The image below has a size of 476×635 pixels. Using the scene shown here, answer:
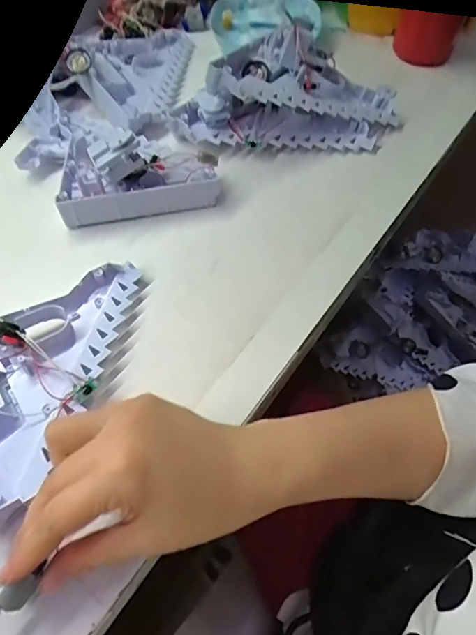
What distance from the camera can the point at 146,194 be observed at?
0.394m

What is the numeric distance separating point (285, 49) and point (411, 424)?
0.360 m

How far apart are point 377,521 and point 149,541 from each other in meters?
0.197

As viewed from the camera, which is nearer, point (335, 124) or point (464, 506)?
point (464, 506)

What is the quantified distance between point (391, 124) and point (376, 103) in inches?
1.04

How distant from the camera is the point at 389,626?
0.332 meters

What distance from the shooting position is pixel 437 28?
0.502 meters

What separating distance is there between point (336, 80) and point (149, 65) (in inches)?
8.30

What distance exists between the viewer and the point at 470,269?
0.692 metres

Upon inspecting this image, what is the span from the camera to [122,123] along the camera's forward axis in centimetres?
45.9

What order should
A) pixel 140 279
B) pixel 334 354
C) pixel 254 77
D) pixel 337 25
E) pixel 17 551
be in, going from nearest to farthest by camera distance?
pixel 17 551
pixel 140 279
pixel 254 77
pixel 337 25
pixel 334 354

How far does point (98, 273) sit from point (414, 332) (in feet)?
1.755

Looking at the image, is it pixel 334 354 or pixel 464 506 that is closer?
pixel 464 506

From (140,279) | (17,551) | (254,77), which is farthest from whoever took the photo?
(254,77)

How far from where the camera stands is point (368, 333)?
29.04 inches

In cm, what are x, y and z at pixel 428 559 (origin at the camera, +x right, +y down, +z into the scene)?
(13.5, 17.2, 32.9)

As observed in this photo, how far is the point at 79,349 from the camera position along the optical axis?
321 mm

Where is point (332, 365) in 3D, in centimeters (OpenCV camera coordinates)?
(15.2, 7.7, 74.5)

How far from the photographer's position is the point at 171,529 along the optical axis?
0.735 feet

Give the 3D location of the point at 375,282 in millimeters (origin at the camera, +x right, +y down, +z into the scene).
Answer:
(214, -54, 719)

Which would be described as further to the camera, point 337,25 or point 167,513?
point 337,25

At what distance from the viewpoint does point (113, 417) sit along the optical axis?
0.241 m

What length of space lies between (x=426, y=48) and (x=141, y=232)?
1.433ft
